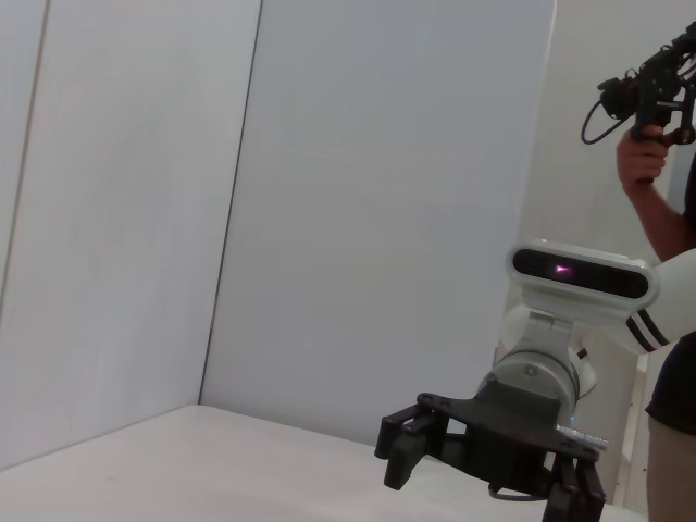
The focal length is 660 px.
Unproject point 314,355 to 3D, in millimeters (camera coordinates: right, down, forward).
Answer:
(-34, 119, 869)

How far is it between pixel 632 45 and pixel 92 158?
1392 mm

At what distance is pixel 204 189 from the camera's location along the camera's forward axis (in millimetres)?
822

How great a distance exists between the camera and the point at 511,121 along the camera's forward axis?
0.824 meters

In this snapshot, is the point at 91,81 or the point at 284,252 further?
the point at 284,252

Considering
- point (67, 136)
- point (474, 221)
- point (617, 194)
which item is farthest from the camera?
point (617, 194)

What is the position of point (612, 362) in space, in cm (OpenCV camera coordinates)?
(64.6, 23.3, 158.5)

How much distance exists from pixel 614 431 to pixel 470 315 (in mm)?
959

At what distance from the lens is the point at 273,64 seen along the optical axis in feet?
2.911

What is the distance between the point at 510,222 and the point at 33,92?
0.548 metres

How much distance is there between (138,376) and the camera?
751 mm

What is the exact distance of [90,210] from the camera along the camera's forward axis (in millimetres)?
626

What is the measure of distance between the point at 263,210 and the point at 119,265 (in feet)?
0.826

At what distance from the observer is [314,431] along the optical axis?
2.831 feet

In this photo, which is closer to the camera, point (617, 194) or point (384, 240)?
point (384, 240)

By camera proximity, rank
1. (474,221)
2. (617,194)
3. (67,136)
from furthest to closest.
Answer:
(617,194)
(474,221)
(67,136)

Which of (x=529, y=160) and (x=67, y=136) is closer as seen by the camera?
(x=67, y=136)

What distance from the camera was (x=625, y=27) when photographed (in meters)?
1.579

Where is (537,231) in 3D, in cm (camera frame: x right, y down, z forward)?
(47.5, -8.1, 160.3)

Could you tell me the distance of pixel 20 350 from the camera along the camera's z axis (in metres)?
0.569

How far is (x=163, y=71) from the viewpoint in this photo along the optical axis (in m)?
0.698

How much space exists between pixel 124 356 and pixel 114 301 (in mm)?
69

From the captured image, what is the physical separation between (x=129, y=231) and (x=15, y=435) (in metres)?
0.222
